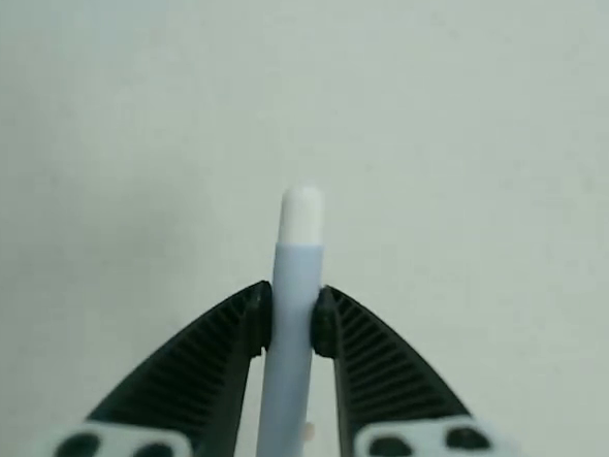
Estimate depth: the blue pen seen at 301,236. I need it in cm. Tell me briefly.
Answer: 13.2cm, roughly.
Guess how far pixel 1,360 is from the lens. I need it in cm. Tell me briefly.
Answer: 22.7cm.
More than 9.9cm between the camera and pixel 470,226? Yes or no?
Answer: yes
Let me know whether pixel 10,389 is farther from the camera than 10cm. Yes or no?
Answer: yes
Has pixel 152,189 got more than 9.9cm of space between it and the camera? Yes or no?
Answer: yes
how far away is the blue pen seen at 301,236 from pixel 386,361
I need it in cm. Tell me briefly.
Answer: Straight line: 4.5cm.
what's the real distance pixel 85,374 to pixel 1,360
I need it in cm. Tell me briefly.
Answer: Best guess: 4.1cm.
